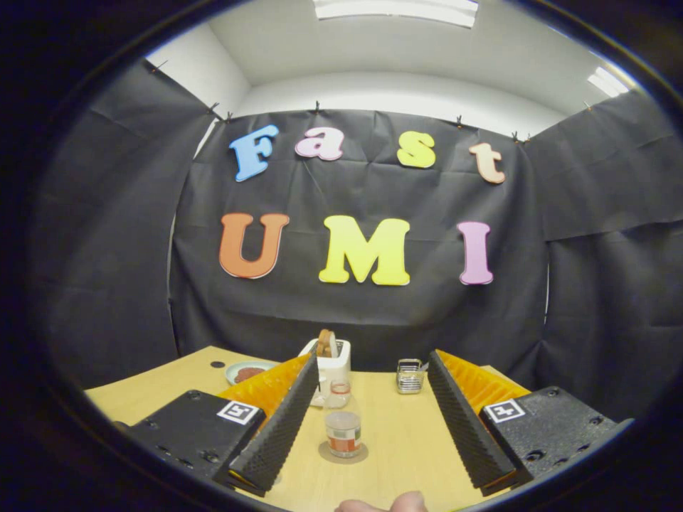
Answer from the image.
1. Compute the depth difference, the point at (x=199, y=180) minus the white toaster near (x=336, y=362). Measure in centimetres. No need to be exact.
About 56 centimetres.
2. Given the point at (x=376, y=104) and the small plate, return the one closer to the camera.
The small plate.
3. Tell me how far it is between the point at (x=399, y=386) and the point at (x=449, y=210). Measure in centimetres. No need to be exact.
About 82 centimetres.
